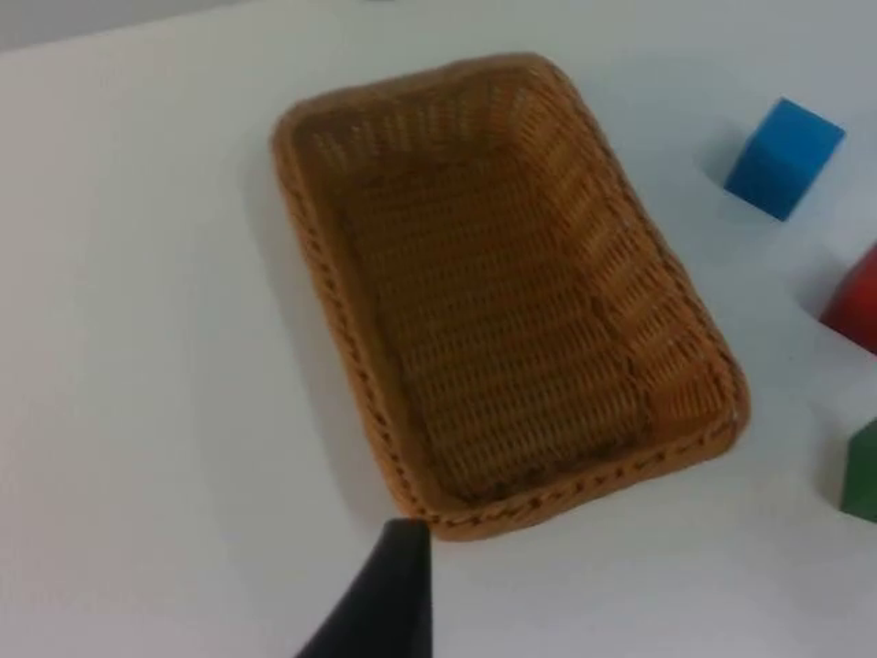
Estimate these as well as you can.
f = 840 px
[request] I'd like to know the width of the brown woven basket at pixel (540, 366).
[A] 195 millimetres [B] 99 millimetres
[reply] [A] 195 millimetres
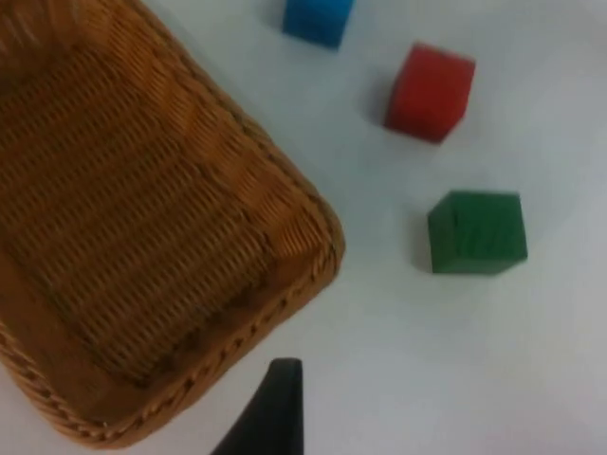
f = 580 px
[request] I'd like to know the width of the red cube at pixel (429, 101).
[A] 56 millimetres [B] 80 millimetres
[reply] [A] 56 millimetres
